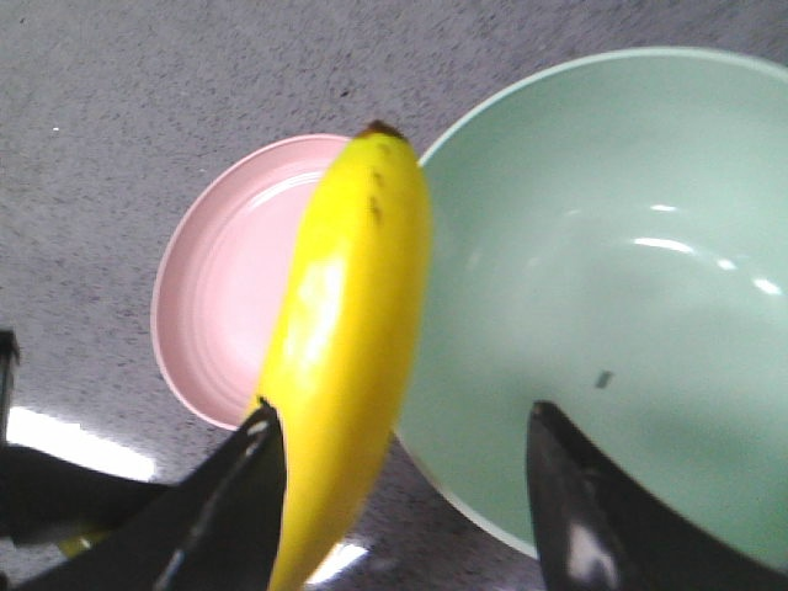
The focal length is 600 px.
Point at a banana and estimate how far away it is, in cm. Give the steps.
Pixel: (335, 372)
Edges: (271, 341), (406, 379)
Apparent span = √((406 − 271)² + (379 − 341)²) = 140 px
Physical span ≈ 3.9 cm
Depth = focal length × physical span / apparent span = 600 × 3.9 / 140 = 16.7 cm
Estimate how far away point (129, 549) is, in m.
0.071
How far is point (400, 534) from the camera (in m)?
0.304
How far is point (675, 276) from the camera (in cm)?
28.7
